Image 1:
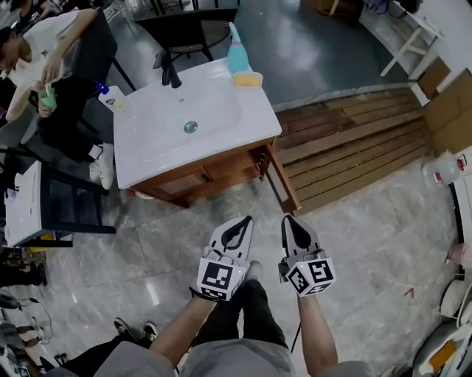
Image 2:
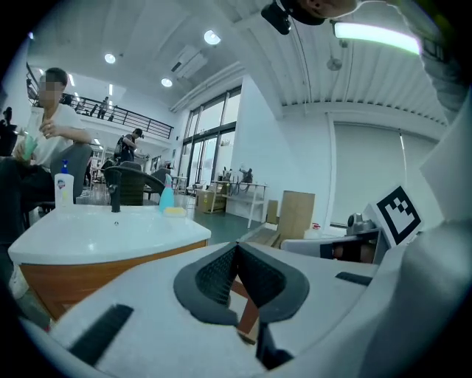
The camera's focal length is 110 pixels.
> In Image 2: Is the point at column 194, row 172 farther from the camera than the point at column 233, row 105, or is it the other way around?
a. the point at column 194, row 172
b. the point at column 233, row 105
a
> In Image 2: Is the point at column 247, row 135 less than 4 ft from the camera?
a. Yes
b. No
b
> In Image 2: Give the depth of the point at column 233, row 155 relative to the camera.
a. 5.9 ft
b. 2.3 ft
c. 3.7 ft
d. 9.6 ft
d
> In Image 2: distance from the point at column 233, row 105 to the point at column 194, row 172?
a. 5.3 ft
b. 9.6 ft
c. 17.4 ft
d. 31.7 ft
b
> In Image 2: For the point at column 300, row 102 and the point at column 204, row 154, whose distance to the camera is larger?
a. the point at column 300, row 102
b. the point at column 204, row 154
b
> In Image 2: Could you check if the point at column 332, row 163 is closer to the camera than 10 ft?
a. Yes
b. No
a
